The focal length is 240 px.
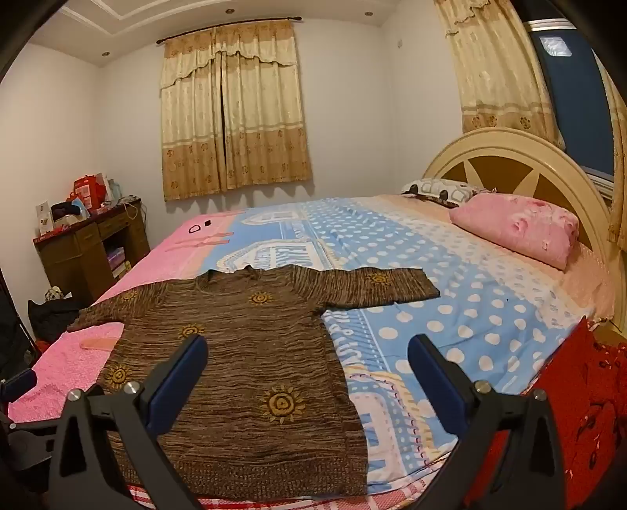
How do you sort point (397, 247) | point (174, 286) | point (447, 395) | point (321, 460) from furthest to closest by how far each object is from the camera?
point (397, 247) > point (174, 286) > point (321, 460) > point (447, 395)

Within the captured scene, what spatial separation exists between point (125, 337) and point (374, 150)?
2.44 m

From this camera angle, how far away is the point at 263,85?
1720 millimetres

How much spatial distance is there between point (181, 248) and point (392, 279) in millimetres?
728

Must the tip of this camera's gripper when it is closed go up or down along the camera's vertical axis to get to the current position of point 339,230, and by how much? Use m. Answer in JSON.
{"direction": "up", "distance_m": 0.167}

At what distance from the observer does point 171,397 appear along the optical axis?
0.07 metres

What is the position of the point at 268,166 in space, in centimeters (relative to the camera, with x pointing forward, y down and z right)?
(205.3, -93.2, -34.4)

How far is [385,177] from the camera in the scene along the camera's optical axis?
7.415ft

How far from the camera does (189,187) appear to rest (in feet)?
6.53

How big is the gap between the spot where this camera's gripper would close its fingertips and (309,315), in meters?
0.26

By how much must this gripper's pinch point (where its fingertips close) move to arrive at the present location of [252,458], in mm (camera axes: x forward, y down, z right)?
(56, 157, -55)

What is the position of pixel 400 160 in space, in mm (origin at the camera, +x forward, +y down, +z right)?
(2091, -1074, 941)

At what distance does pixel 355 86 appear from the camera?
1834 millimetres

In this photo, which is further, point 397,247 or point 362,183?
point 362,183

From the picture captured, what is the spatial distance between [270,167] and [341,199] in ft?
3.13

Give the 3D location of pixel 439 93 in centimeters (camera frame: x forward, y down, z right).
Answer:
(124.7, -132.6, 101.0)

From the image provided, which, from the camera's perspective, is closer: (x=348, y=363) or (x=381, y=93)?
(x=348, y=363)

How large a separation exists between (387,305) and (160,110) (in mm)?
2557

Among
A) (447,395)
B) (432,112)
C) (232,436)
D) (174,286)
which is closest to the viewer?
(447,395)

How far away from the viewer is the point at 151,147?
1779 mm

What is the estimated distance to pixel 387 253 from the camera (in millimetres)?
624

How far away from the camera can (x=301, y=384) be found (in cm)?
27.2

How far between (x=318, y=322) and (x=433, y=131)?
74.57 inches

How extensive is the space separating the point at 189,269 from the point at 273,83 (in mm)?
2036

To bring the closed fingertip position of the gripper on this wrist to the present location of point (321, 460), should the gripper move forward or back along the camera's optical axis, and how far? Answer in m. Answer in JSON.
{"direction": "forward", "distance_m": 0.049}

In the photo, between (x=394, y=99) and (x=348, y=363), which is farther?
(x=394, y=99)

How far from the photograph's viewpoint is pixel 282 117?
1.88 m
